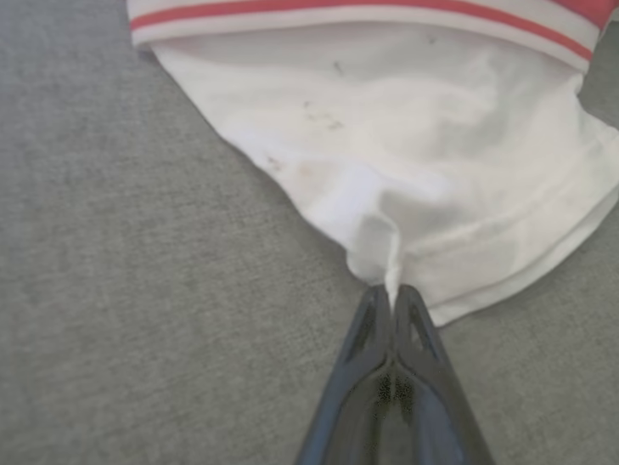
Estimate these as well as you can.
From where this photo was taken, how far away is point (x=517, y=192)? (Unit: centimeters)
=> It's roughly 12.4 centimeters from the lens.
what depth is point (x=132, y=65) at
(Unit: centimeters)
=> I'd say 13.6 centimeters.
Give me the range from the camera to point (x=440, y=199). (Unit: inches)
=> Roughly 4.2 inches from the viewpoint.
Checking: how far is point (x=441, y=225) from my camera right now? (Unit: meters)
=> About 0.108 meters from the camera.
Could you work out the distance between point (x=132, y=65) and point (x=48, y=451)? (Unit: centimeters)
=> Around 10.5 centimeters, point to point.
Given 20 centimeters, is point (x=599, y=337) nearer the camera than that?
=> Yes.
